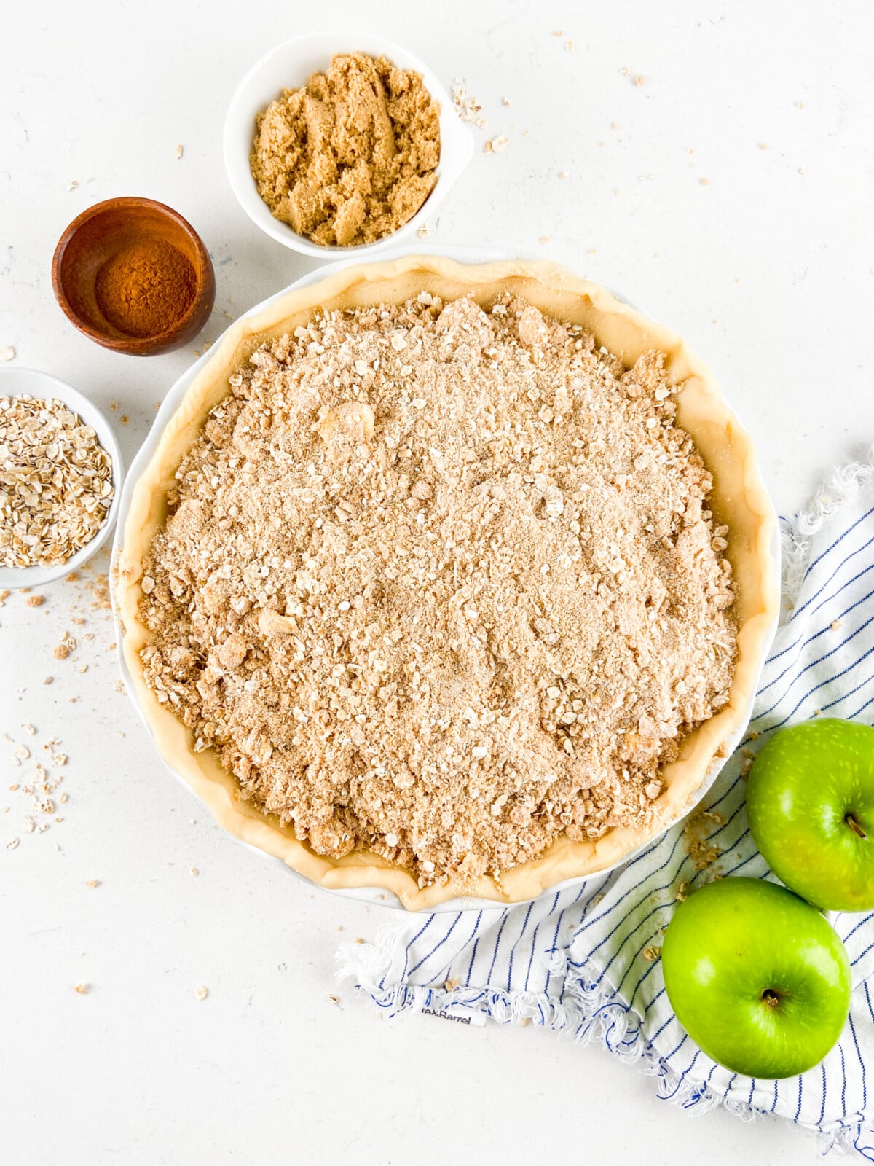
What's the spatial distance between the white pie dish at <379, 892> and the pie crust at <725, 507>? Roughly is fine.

Estimated: 200mm.

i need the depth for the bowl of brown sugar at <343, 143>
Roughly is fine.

It's 449mm away.

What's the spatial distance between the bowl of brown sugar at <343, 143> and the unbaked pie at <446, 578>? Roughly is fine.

Best guess: 183mm.

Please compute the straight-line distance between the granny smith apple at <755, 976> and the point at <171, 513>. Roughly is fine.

Best guess: 287mm.

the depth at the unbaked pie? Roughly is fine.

That's 417mm.

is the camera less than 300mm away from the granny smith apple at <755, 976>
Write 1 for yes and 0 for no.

0

